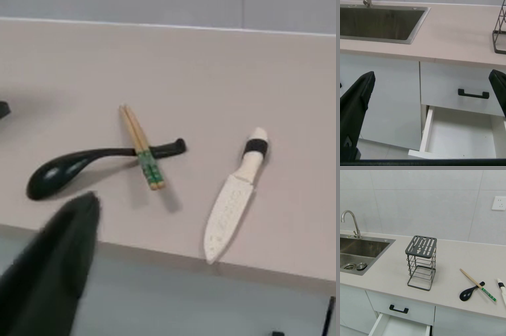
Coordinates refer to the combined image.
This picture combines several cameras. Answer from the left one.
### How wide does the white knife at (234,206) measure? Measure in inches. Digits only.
1.2

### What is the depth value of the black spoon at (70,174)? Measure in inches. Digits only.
15.5

